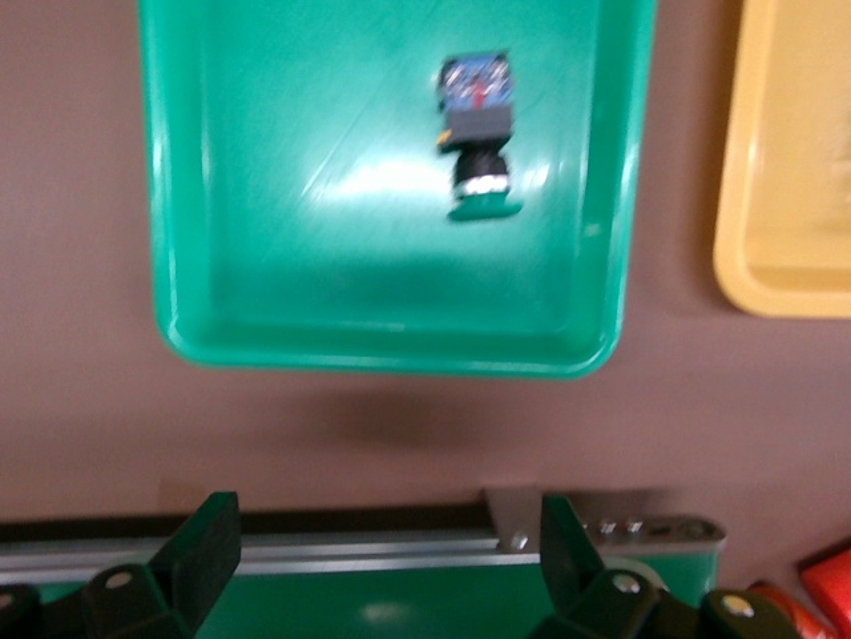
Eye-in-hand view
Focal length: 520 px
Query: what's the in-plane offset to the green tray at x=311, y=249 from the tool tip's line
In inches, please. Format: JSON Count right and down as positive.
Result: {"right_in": -2.1, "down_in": -3.4}
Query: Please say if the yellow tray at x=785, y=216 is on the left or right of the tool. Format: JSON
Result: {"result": "right"}
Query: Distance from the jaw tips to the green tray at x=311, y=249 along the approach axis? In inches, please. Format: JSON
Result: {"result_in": 5.6}
